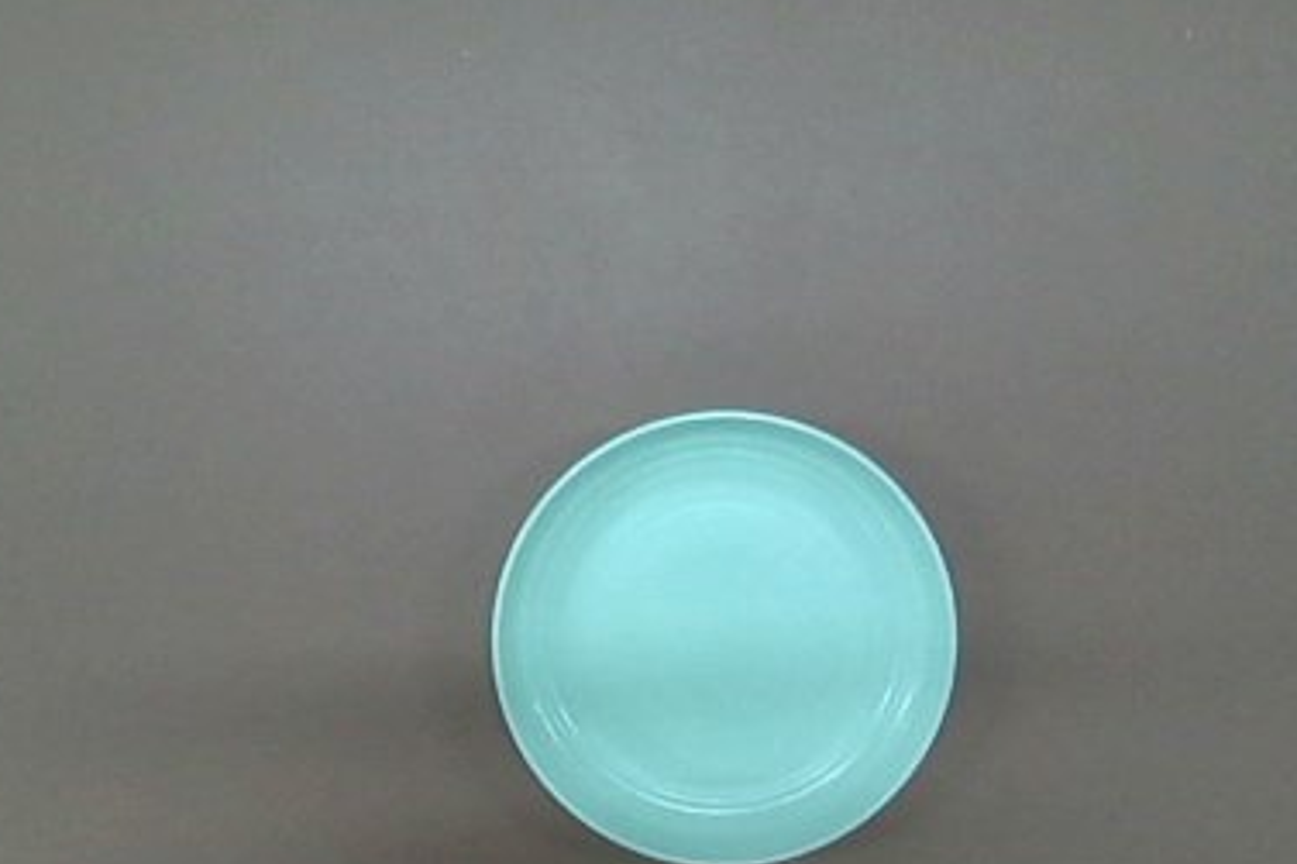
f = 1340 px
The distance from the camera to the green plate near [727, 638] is 587 mm.
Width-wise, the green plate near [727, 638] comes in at 196 mm.
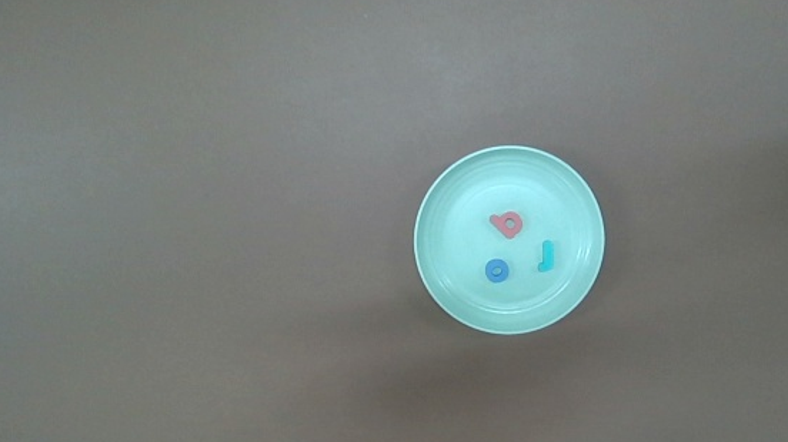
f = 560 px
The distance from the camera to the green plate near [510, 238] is 594 mm.
